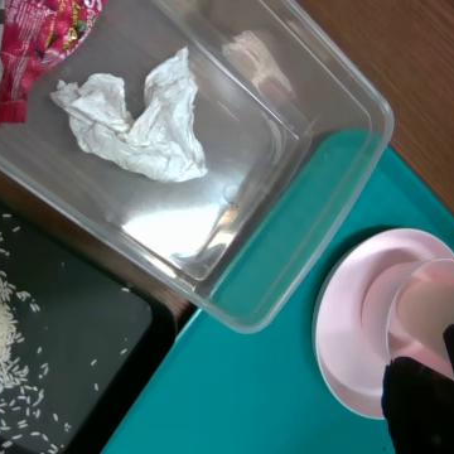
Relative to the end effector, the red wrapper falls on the left.
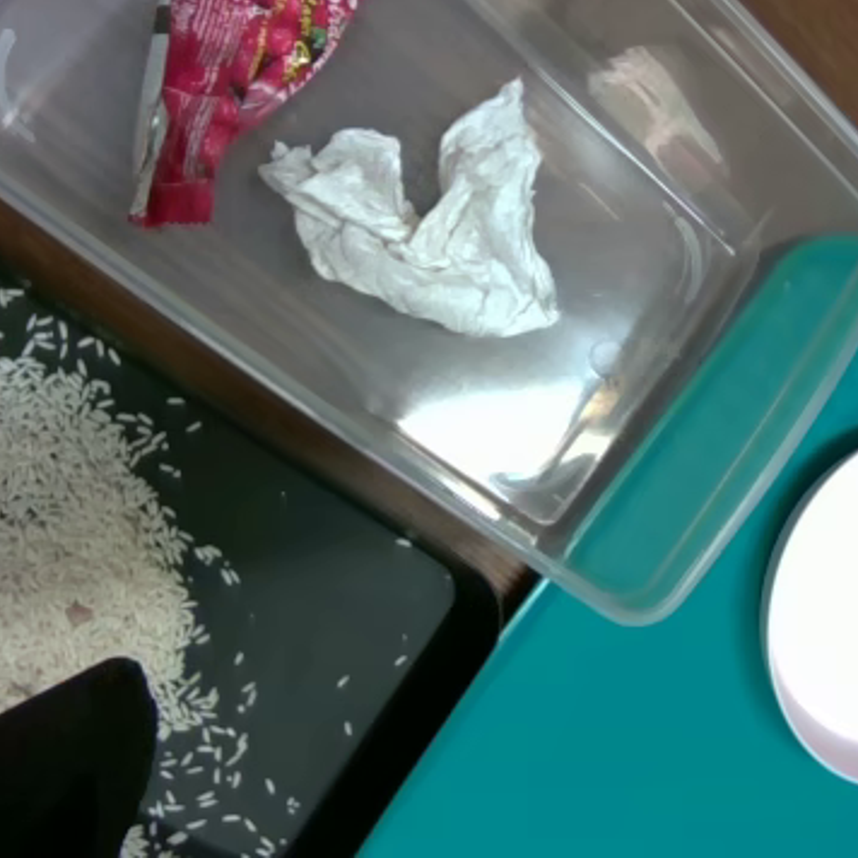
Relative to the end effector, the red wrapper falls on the left.
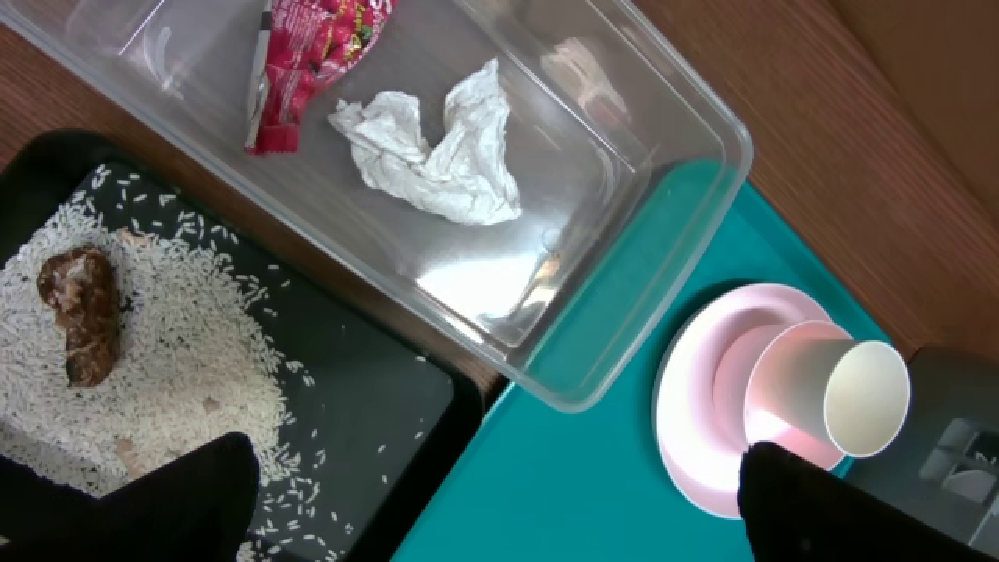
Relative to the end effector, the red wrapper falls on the left.
